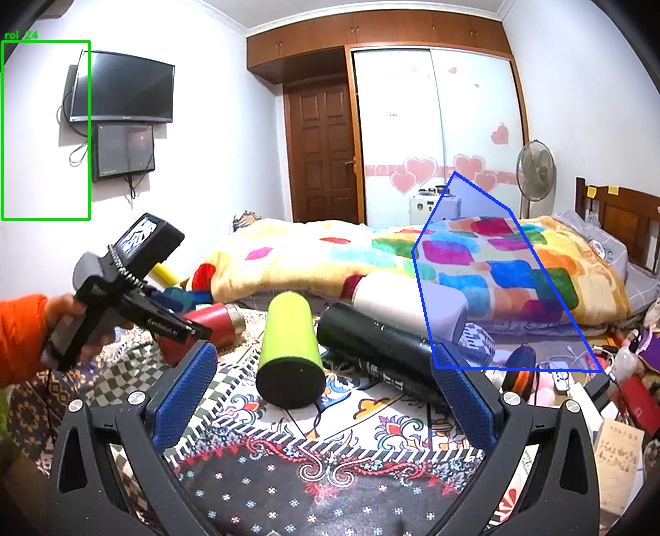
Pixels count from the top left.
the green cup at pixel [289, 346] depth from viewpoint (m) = 0.2
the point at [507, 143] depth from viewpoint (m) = 1.5
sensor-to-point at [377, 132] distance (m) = 1.9
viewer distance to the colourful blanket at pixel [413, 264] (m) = 0.7
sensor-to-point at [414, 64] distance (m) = 1.5
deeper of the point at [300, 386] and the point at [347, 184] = point at [347, 184]
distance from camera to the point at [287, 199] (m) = 2.9
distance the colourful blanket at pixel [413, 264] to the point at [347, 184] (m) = 2.2
